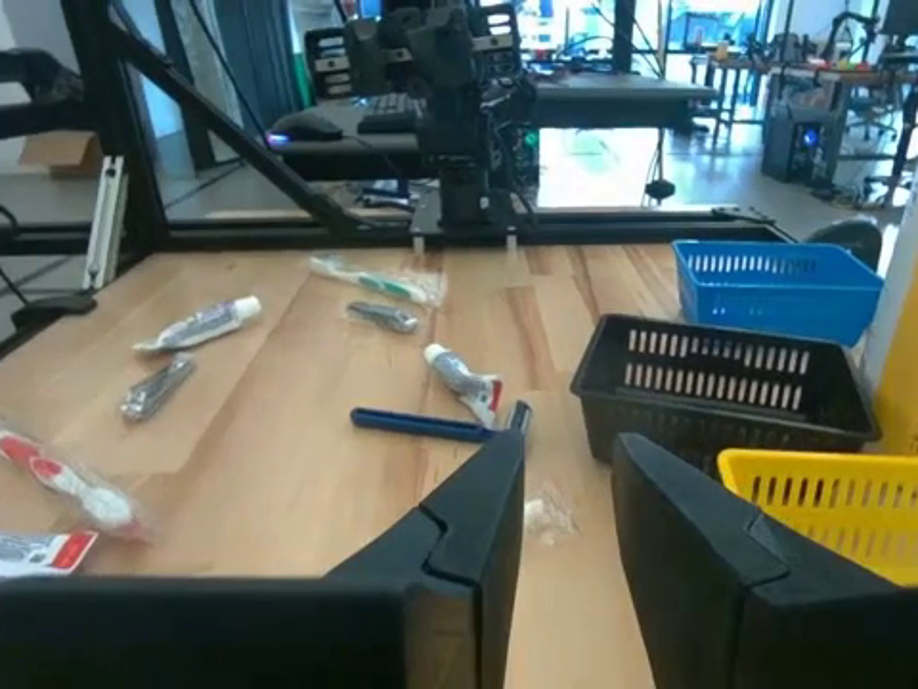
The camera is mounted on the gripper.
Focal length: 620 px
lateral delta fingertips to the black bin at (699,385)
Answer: Looks like 4.3 in right.
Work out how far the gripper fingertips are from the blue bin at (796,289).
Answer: Looks like 17.1 in.
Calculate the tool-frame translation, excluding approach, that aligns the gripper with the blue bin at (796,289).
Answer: It's 8.1 in right and 2.8 in down in the gripper's frame.
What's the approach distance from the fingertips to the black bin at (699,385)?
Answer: About 11.5 in.
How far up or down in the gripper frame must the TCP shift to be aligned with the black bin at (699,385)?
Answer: Move the gripper 4.6 in down.
